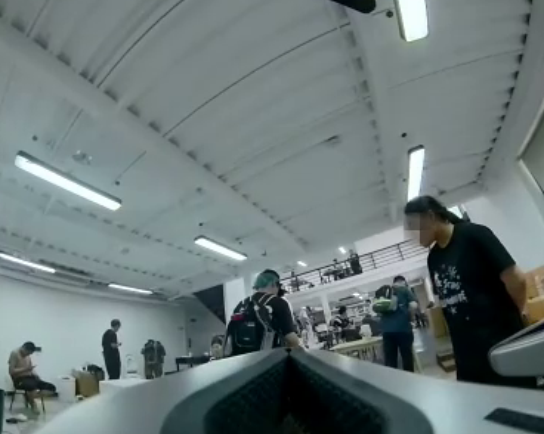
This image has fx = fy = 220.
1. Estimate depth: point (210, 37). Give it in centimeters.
136.2 centimeters
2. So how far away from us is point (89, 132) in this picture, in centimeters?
175.4 centimeters
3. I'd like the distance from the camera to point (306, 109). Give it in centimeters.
201.2 centimeters
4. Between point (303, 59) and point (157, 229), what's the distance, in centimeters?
312.7 centimeters
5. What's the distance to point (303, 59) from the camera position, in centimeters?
159.2 centimeters
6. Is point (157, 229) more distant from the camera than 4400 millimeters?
Nope
